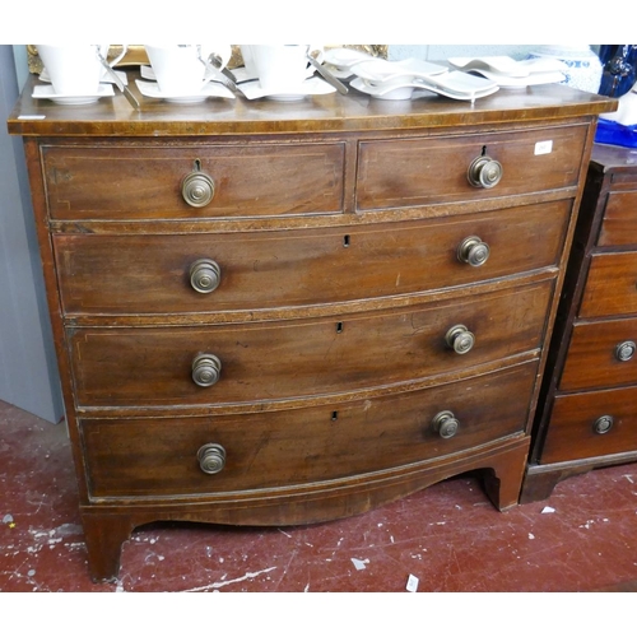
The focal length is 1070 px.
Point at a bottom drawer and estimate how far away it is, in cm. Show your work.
Location: (302, 438)
Endpoints: (88, 469), (528, 408)
Size in the image = sqrt((528 - 88)^2 + (469 - 408)^2) = 444 px
Physical size: about 89.4 cm
Depth = focal length * physical size / size in the image = 1070 * 89.4 / 444 = 215.4 cm
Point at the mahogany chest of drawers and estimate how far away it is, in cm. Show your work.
Location: (300, 296)
Endpoints: (60, 352), (570, 235)
Size in the image = sqrt((570 - 60)^2 + (352 - 235)^2) = 523 px
Physical size: about 98.0 cm
Depth = focal length * physical size / size in the image = 1070 * 98.0 / 523 = 200.5 cm
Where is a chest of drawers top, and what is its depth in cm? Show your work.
Location: (293, 114)
Endpoints: (8, 124), (614, 103)
Size in the image = sqrt((614 - 8)^2 + (124 - 103)^2) = 606 px
Physical size: about 105.0 cm
Depth = focal length * physical size / size in the image = 1070 * 105.0 / 606 = 185.4 cm
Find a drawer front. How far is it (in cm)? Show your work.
Location: (298, 263)
Endpoints: (61, 282), (562, 240)
Size in the image = sqrt((562 - 61)^2 + (282 - 240)^2) = 503 px
Physical size: about 91.6 cm
Depth = focal length * physical size / size in the image = 1070 * 91.6 / 503 = 194.9 cm
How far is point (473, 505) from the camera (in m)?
2.507
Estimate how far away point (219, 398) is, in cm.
204.9
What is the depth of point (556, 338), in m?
2.325
